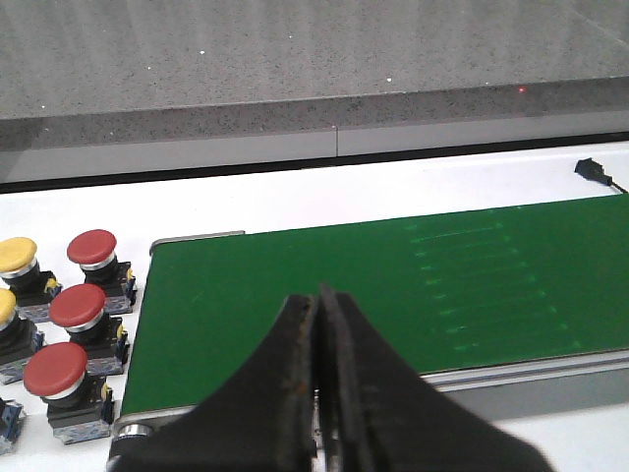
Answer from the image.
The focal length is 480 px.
The depth gap between the point at [540, 282] and the farther point at [227, 20] is three hundred seventy-nine millimetres.
The depth gap between the point at [9, 132] and the farther point at [300, 40] is one hundred thirty-two millimetres.
The depth gap between the point at [534, 288] and the farther point at [447, 166] is two hundred thirty-eight millimetres.
Taking depth into account, the point at [300, 40] and the point at [227, 20] are one hundred forty-six millimetres apart.
The point at [422, 81] appears at a camera distance of five hundred fifty-six millimetres.
Going straight from the point at [9, 132] to the point at [447, 166] covers five hundred two millimetres.
